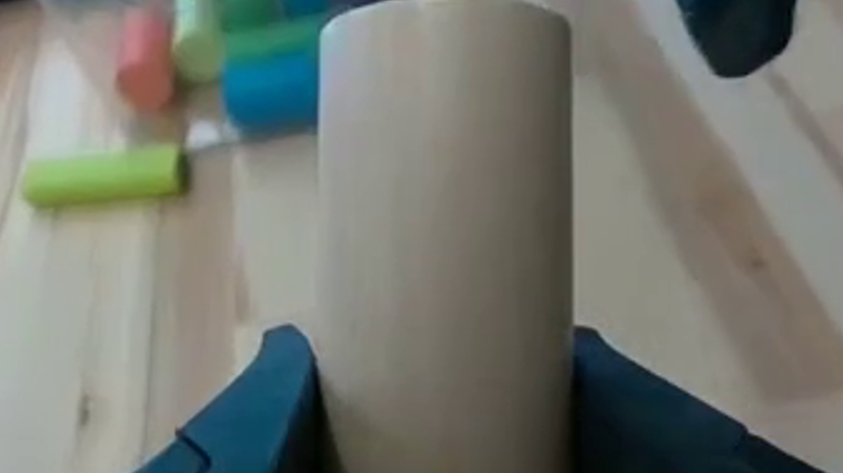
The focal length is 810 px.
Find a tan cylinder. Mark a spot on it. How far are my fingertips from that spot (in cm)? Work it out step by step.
Where the fingertips would meet: pixel (430, 375), depth ≈ 11.0 cm
Tan cylinder: pixel (444, 66), depth ≈ 8.6 cm
Ahead = object depth − fingertip depth = 8.6 − 11.0 = -2.4 cm
Right of the fingertips ≈ -0.1 cm
Down from the fingertips ≈ -3.7 cm
Distance = √(ahead² + right² + down²) = √((-2.4)² + (-0.1)² + (-3.7)²) = 4.4 cm
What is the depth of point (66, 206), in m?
0.391
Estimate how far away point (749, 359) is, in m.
0.288
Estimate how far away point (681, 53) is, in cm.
40.6
